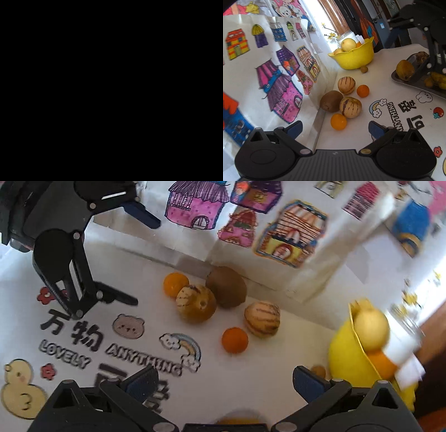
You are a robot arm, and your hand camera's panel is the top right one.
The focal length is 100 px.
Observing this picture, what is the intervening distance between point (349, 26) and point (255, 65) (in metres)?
0.728

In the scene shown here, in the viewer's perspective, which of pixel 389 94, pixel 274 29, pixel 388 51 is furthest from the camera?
pixel 388 51

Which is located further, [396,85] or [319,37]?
[319,37]

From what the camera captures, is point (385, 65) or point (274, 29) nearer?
point (274, 29)

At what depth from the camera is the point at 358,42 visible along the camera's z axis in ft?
1.243

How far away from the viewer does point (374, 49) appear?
0.953 metres

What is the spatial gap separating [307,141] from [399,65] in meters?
0.270

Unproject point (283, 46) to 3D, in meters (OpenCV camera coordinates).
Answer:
(-0.112, -0.108, 0.182)

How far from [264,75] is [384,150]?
17.5 cm

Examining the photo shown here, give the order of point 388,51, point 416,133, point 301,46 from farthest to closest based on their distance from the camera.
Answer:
point 388,51
point 301,46
point 416,133

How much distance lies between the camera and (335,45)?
0.481m

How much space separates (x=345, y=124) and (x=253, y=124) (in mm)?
164

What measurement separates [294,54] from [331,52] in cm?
30.3

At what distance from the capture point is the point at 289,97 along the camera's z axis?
173 millimetres

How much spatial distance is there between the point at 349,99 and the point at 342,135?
74 millimetres

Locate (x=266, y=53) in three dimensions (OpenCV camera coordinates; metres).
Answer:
(-0.119, -0.073, 0.137)

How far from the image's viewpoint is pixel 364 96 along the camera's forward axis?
25.7 centimetres

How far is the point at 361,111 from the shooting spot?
0.227 metres

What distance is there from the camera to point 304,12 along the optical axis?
0.323 metres

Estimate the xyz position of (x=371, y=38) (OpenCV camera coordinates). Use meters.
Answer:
(0.162, -0.261, 0.395)

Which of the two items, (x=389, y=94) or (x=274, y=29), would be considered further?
(x=389, y=94)

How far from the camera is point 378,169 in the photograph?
4.1 centimetres

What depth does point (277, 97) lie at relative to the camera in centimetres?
14.9
